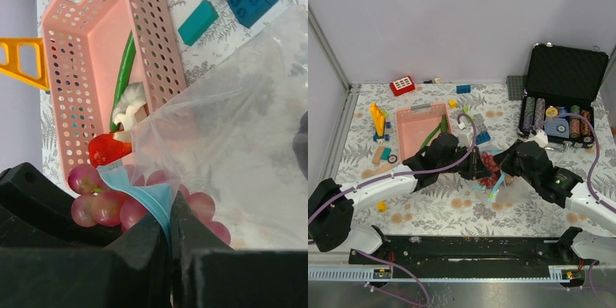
Is the camera closer to the pink basket at (77,81) than to the bag at (264,130)?
A: Yes B: No

B: No

What distance separates the green pod at (123,74) from the camera?
A: 0.072m B: 0.248m C: 0.133m D: 0.460m

D: 0.460m

How far is the spot at (77,85) from where the picture was taken?
A: 5.291m B: 2.445m C: 0.522m D: 1.130m

C: 0.522m

Please determine how far apart the spot at (77,85) and the pink basket at (77,81) are.

0.007m.

